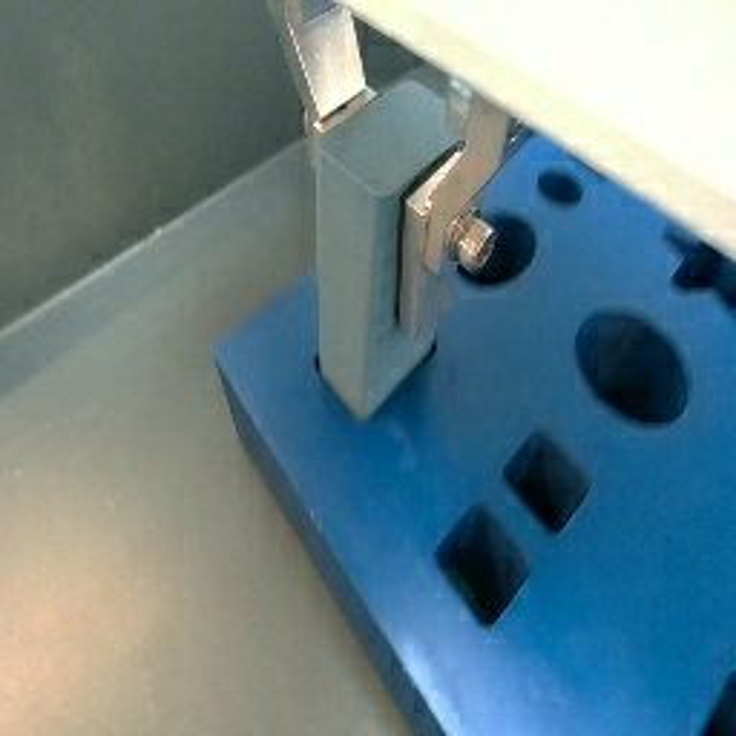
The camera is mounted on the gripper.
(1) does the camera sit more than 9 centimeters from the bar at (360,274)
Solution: Yes.
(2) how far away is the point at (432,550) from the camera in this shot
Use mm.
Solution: 139 millimeters.
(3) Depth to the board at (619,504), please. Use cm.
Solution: 14.3 centimeters.
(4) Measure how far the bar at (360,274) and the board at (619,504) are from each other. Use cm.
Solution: 10.0 centimeters.
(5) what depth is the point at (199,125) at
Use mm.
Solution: 272 millimeters.
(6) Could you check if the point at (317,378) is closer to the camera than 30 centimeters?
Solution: Yes.
